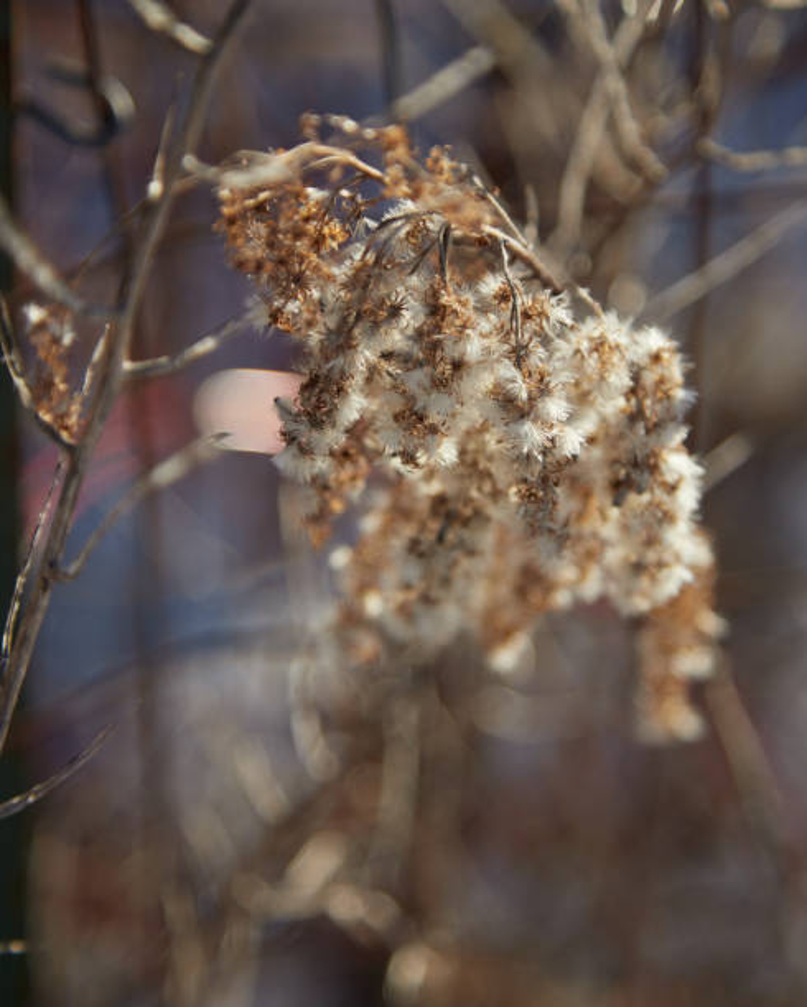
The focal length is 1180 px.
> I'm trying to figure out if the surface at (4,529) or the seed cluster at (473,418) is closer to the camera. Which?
the seed cluster at (473,418)
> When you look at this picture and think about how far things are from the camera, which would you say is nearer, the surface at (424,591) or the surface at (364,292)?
the surface at (364,292)
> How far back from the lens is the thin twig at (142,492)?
about 19.4 cm
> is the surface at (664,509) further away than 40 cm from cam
no
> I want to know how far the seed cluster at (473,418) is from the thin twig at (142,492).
about 5.8 cm
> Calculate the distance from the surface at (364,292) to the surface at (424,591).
about 5.4 cm
